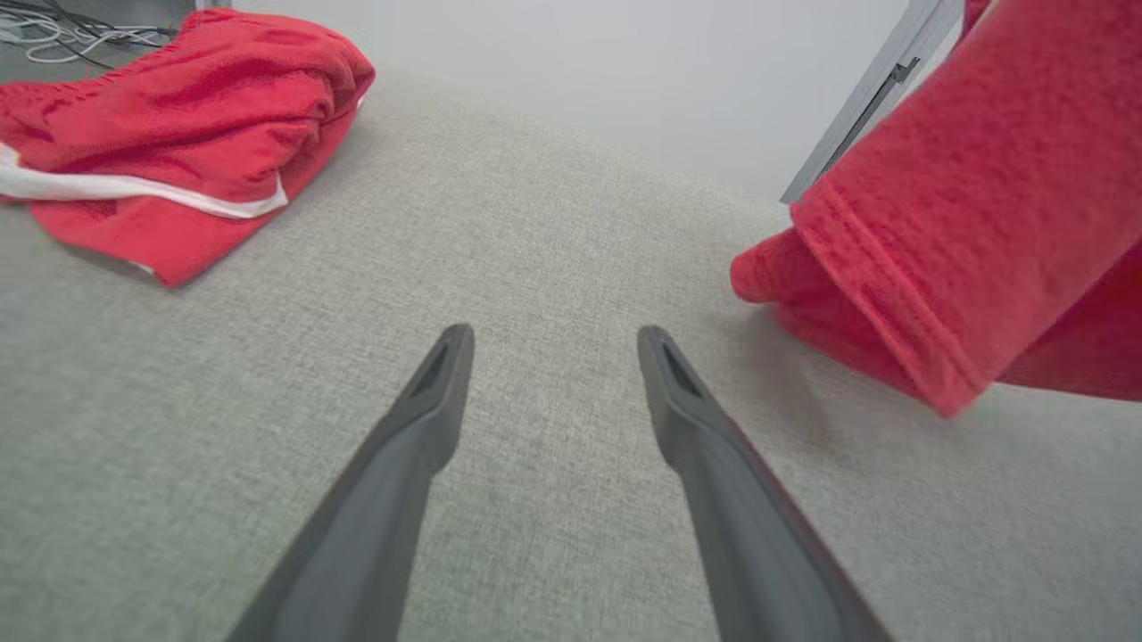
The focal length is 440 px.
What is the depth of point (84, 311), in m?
0.149
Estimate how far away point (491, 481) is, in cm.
14.7
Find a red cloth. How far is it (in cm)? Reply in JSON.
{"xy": [949, 273], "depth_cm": 14.2}
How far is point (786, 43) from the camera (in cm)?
57.6
